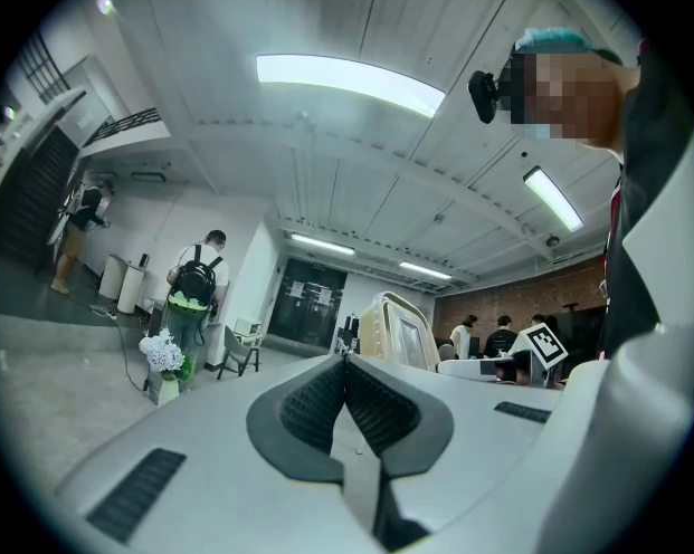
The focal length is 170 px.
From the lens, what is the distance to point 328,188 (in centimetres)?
237.8

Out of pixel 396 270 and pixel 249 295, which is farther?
pixel 396 270

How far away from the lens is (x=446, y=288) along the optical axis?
503.3 cm

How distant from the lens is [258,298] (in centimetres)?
343.5

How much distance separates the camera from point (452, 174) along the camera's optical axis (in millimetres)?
1659

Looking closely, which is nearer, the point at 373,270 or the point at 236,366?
the point at 236,366

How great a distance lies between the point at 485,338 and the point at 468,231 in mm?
2777

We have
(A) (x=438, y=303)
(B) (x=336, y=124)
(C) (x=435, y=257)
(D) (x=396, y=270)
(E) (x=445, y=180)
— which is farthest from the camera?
(A) (x=438, y=303)

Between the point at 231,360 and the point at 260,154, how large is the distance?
3.25 metres

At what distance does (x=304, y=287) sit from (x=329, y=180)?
334.9cm

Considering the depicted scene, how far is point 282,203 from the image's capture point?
2.93 metres

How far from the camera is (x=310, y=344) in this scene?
181.69 inches

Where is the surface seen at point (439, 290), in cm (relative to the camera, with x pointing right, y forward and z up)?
(310.2, 525.5, -47.8)

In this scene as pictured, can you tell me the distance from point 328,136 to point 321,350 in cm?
484.1

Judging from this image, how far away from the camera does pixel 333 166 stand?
1962mm

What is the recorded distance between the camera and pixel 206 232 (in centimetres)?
234.3

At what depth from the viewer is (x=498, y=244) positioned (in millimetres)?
2608

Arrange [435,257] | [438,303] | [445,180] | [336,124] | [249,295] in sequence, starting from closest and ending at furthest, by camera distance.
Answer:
[336,124] < [445,180] < [249,295] < [435,257] < [438,303]

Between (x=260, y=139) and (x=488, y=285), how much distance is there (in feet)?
17.56

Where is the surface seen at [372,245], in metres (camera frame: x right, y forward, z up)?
(0.591, 3.806, 0.732)

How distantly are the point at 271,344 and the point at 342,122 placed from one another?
16.846 ft

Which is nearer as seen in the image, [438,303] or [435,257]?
[435,257]

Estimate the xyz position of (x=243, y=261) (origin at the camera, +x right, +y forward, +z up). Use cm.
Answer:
(-161.7, 237.3, 23.0)
